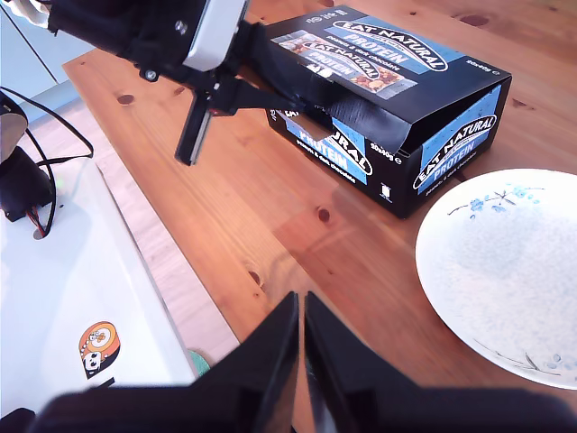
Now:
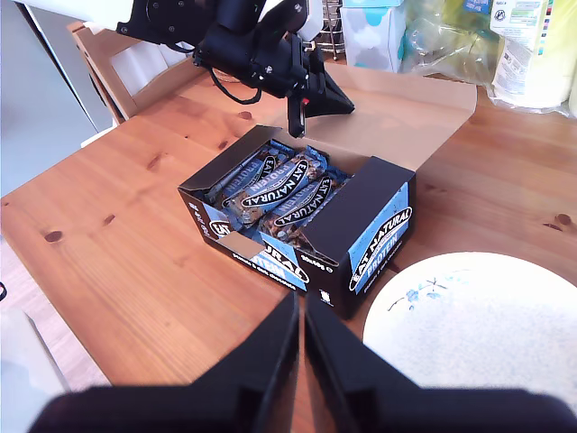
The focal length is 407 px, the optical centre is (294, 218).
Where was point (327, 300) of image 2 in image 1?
[387, 196]
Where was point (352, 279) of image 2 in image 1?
[418, 177]
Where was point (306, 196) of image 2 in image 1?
hidden
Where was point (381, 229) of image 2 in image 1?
[461, 131]
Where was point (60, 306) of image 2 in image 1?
[129, 163]
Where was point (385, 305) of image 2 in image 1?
[445, 210]
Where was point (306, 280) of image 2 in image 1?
[369, 172]
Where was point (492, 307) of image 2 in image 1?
[559, 229]
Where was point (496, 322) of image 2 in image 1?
[559, 244]
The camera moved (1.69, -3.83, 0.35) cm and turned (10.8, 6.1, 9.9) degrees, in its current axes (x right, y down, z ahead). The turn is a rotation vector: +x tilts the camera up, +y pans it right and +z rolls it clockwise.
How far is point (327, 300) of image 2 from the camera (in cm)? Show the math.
Same point in image 1: (387, 196)
Lens distortion: small
Corrected for the turn = (387, 196) rotated by (-10.8, -6.1, -9.9) degrees = (344, 261)
Shift in y = 261 − 300 = -39 px
Pixels from centre = 261 − 218 = 43 px
Depth = (focal length × move down − pixels from centre × move ahead) ÷ shift = (407 × (-3.83) − 43 × 0.35) ÷ (-39) = (-1558.81 − 15.05) ÷ (-39) = -1573.86 ÷ (-39) = 40.4 cm
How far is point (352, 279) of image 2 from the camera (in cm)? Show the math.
Same point in image 1: (418, 177)
Lens distortion: small
Corrected for the turn = (418, 177) rotated by (-10.8, -6.1, -9.9) degrees = (369, 237)
Shift in y = 237 − 279 = -42 px
Pixels from centre = 237 − 218 = 19 px
Depth = (focal length × move down − pixels from centre × move ahead) ÷ shift = (407 × (-3.83) − 19 × 0.35) ÷ (-42) = (-1558.81 − 6.65) ÷ (-42) = -1565.46 ÷ (-42) = 37.3 cm
